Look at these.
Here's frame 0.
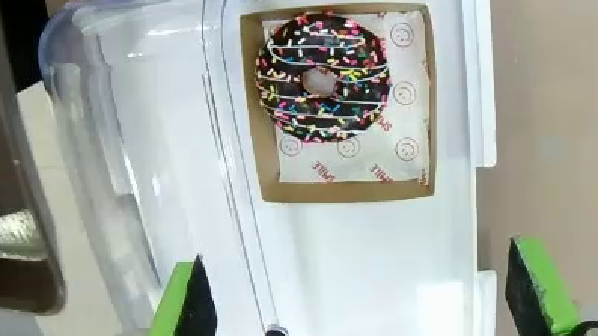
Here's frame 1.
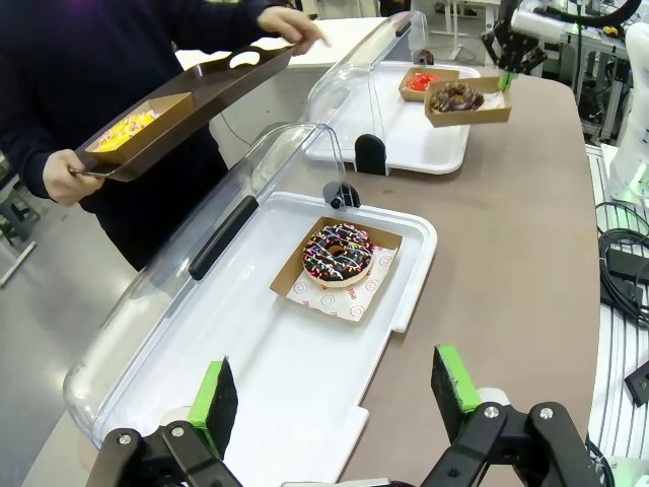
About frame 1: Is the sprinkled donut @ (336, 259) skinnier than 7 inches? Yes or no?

yes

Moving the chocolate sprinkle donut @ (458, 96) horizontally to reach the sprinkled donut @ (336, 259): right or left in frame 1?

left

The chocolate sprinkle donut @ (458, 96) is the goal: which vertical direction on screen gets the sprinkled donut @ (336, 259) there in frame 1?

up

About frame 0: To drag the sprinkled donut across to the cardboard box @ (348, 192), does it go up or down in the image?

down

